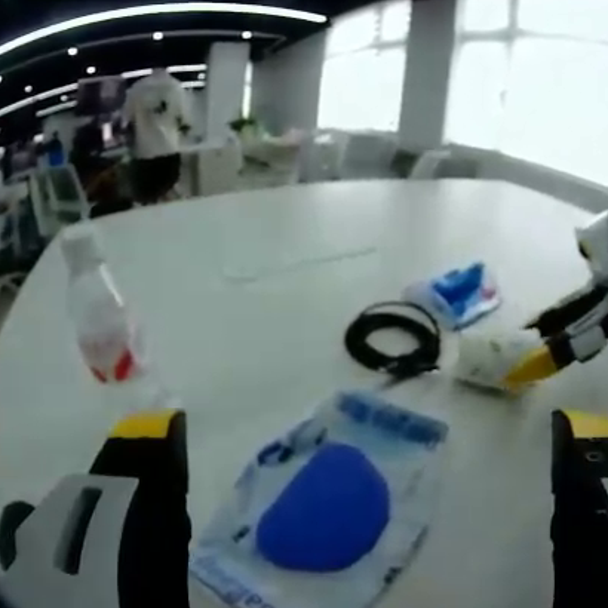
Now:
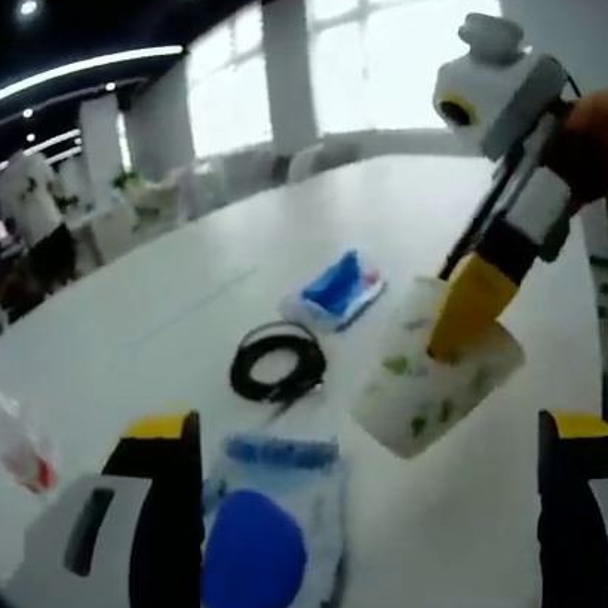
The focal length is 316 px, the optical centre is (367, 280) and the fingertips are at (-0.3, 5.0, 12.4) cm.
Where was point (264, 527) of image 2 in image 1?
[353, 485]
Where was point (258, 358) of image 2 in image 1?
[377, 329]
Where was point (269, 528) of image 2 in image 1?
[357, 487]
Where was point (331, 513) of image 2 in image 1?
[426, 488]
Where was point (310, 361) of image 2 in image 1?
[429, 347]
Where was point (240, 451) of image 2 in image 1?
[352, 408]
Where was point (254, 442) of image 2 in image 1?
[369, 404]
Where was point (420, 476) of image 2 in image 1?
[505, 476]
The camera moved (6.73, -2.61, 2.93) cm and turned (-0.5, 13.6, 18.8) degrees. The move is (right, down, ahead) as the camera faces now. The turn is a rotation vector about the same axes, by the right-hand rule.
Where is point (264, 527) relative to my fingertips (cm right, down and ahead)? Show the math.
Same point in image 1: (353, 485)
Lens distortion: too large to triangulate
Estimated depth ~ 16.2 cm
Right of the camera ~ -7.2 cm
Down from the camera ~ 17.3 cm
Offset = (right, down, depth) - fingertips = (-7.2, 17.3, 16.2) - (-0.3, 5.0, 12.4) = (-6.9, 12.3, 3.8) cm
Would the fingertips close on that exact spot? no
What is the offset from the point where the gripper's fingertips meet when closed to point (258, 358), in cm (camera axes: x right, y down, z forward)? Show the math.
Same point in image 1: (377, 329)
Lens distortion: too large to triangulate
Estimated depth ~ 34.5 cm
Right of the camera ~ -12.7 cm
Down from the camera ~ 9.0 cm
Offset = (right, down, depth) - fingertips = (-12.7, 9.0, 34.5) - (-0.3, 5.0, 12.4) = (-12.4, 4.0, 22.1) cm
Would the fingertips close on that exact spot? no
